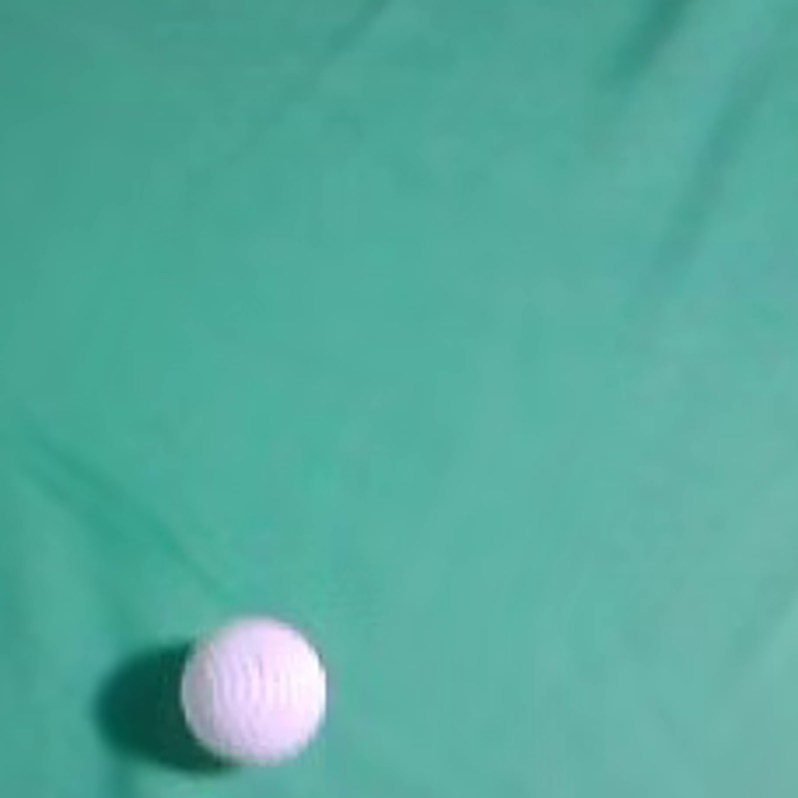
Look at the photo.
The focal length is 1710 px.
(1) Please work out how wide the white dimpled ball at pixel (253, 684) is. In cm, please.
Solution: 3.9cm.
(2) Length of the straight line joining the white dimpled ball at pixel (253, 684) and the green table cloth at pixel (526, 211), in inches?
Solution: 7.9in.
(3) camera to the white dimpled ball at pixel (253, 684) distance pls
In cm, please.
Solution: 46.8cm.
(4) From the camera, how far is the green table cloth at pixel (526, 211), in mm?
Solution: 568mm.
